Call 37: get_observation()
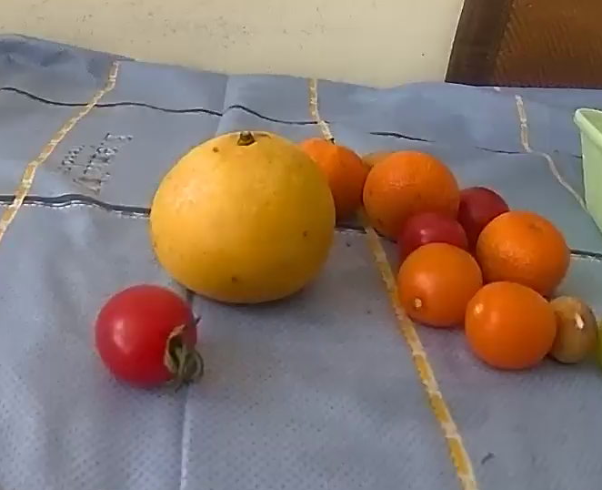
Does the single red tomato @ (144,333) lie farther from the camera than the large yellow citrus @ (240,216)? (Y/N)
N

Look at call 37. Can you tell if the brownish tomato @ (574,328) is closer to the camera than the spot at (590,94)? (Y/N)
Y

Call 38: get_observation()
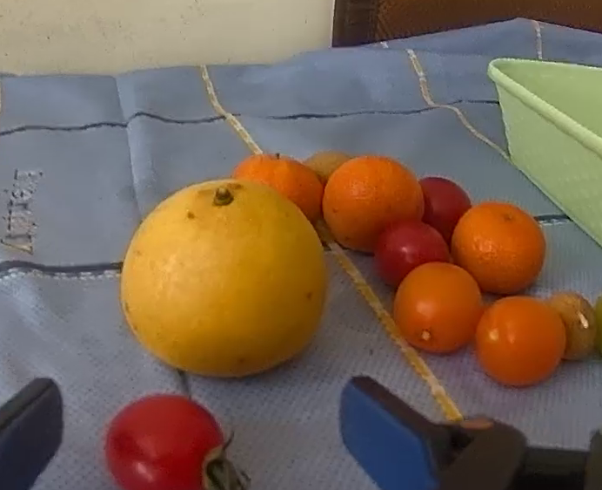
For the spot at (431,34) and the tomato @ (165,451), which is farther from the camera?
the spot at (431,34)

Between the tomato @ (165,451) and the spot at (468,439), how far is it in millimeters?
around 74 mm

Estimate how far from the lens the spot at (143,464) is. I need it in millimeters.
around 141 mm

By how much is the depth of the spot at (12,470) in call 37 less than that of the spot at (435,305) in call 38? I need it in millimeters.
55 mm

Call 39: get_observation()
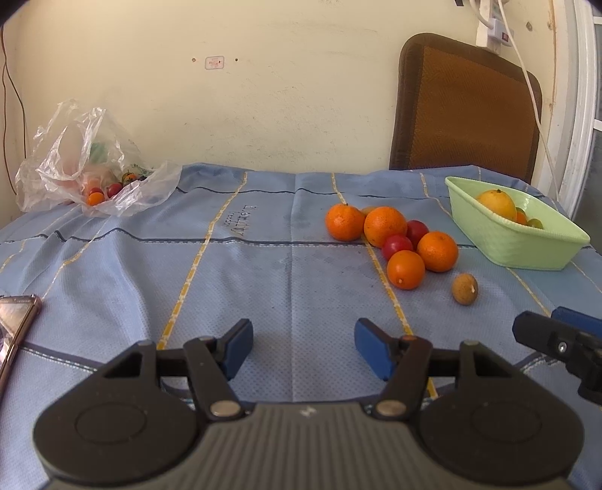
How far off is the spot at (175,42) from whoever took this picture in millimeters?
around 340 mm

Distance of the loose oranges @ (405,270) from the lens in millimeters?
around 200 mm

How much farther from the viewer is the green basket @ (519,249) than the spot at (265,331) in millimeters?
around 50 mm

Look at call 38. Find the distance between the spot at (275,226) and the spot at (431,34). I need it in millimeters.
around 394 mm

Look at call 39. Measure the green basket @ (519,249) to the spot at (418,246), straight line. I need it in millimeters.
around 113 mm

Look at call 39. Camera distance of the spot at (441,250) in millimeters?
around 218 mm

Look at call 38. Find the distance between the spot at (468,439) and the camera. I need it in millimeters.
around 99 mm

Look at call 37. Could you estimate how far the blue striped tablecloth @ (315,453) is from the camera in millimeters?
around 174 mm

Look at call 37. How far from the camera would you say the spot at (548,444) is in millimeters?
around 190 mm

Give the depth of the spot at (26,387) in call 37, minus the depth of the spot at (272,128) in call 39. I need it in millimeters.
-272 mm

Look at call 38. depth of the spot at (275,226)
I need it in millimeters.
around 181 mm

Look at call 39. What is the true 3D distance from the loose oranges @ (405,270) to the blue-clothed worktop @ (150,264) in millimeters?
around 214 mm

